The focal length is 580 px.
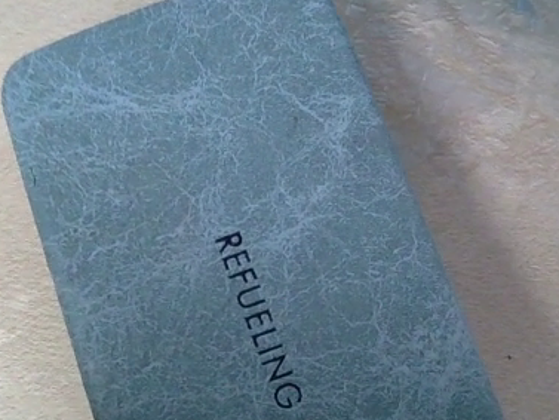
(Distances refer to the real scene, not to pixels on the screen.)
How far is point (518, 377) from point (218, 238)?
0.07m

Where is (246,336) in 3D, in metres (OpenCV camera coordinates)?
(-0.005, 0.021, 0.096)

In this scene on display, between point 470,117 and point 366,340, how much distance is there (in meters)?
0.07

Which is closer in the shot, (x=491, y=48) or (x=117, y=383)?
(x=117, y=383)

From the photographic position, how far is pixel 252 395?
0.09m

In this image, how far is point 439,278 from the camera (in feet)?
0.32

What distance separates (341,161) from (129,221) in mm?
38

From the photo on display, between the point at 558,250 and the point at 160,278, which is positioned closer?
the point at 160,278

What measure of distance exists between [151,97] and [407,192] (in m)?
0.05

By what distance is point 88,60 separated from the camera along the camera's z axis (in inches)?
4.28

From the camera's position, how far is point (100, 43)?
10.9 centimetres

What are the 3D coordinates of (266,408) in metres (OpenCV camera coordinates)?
(-0.002, 0.033, 0.093)

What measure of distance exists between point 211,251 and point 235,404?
0.085 feet

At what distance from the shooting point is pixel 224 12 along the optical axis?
110 mm

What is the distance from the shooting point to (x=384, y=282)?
0.10m

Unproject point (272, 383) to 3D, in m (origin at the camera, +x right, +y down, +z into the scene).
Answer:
(-0.001, 0.029, 0.094)

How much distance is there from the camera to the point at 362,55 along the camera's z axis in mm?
144

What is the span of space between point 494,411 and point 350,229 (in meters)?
0.04

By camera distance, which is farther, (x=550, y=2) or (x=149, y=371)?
(x=550, y=2)

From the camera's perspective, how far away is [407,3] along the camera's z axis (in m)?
0.15

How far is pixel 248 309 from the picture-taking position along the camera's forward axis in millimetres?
97
